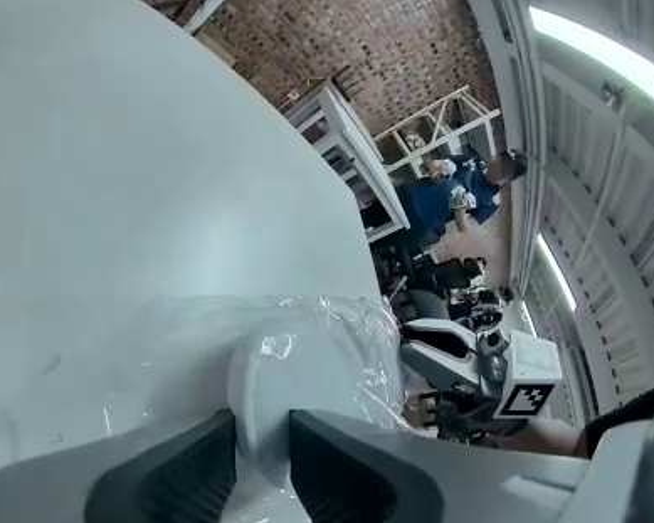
the surface at (365,69) to the surface at (175,296) depth separation ... 2.2 metres
the surface at (385,259) or the surface at (464,338) farther away ... the surface at (385,259)
the surface at (332,101) camera range ... 1.2 metres
distance between the surface at (385,259) and the surface at (365,69) ... 2.4 metres
measured depth of the surface at (249,61) ... 2.1 metres
